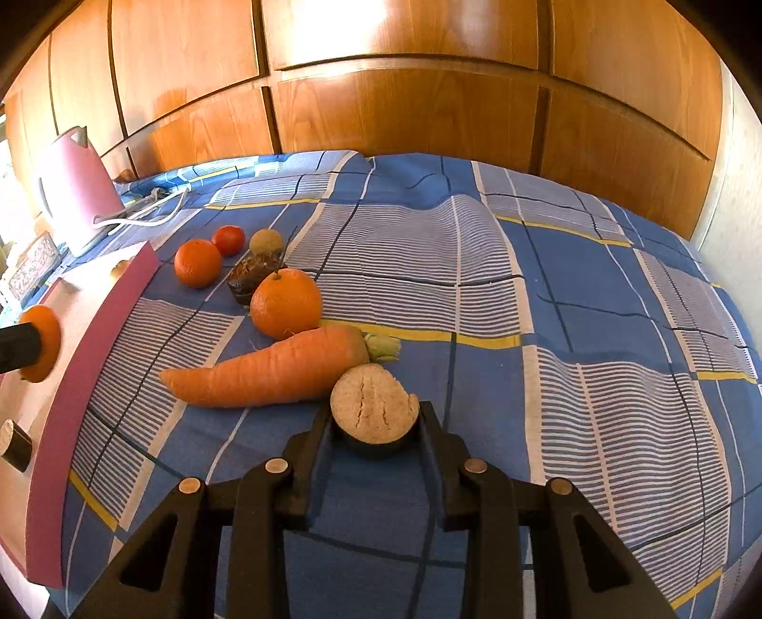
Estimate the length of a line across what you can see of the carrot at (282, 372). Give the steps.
Real size: about 2.7 cm
Endpoints: (274, 343), (291, 402)
Size in pixels = sqrt((291 - 274)^2 + (402 - 343)^2) = 61 px
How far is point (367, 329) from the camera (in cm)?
16.1
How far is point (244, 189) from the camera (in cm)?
31.0
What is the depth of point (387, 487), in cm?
10.2
